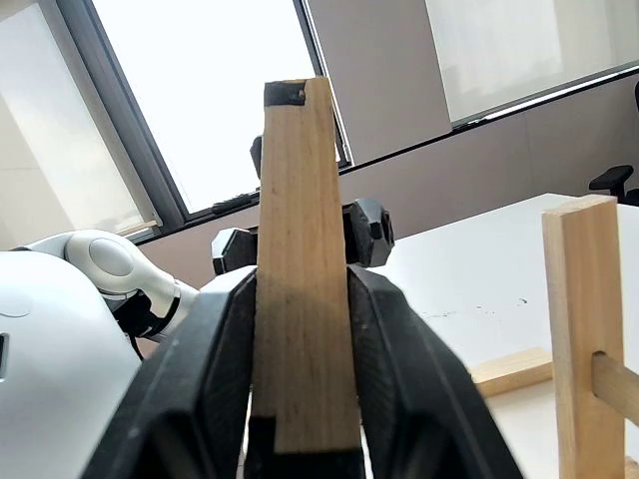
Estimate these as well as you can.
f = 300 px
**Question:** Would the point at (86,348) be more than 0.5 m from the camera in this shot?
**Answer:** Nope

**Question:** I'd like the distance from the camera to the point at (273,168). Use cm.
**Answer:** ~11.3 cm

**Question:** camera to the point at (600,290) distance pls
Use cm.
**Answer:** ~17.3 cm

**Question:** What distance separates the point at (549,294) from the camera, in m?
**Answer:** ~0.191 m

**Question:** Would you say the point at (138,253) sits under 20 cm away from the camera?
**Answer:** Nope

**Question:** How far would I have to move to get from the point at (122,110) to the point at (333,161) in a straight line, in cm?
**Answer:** ~157.4 cm

